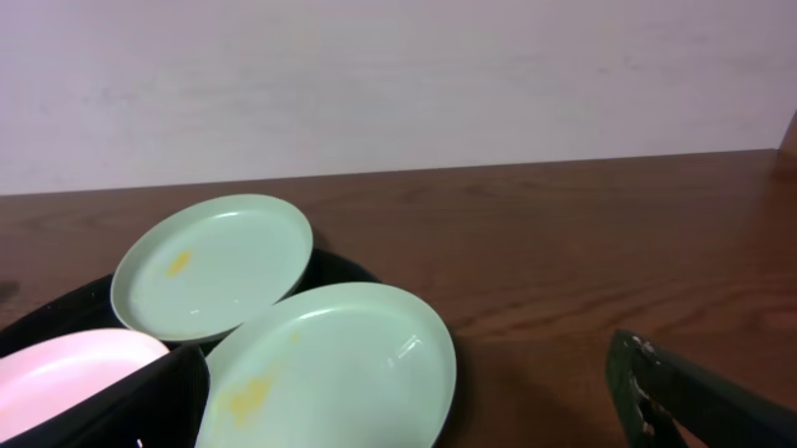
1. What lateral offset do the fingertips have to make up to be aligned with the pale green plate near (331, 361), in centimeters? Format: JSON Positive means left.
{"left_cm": 4.7}
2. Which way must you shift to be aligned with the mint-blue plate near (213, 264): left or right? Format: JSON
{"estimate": "left"}
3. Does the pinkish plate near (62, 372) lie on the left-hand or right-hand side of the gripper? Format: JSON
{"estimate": "left"}
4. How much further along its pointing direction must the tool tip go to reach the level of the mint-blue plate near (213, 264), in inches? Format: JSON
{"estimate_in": 10.6}
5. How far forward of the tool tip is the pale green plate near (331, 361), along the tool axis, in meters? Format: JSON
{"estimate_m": 0.155}
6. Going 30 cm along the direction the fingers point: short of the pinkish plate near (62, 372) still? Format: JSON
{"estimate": false}
